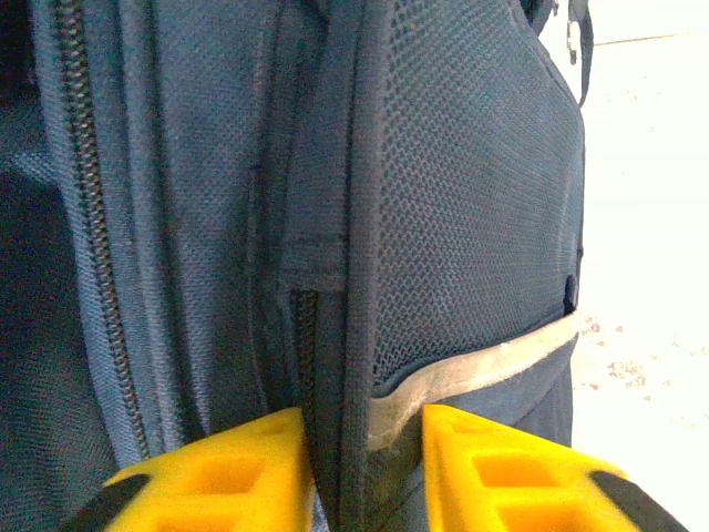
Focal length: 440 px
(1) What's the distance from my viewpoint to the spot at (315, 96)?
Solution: Roughly 7.8 centimetres.
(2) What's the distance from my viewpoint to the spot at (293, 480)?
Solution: Roughly 6.7 centimetres.
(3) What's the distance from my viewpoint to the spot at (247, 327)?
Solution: Roughly 8.5 centimetres.
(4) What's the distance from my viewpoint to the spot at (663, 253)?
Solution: Roughly 58.3 centimetres.
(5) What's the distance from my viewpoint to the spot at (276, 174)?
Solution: Roughly 8.1 centimetres.
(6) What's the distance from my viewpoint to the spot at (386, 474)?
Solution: Roughly 7.8 centimetres.
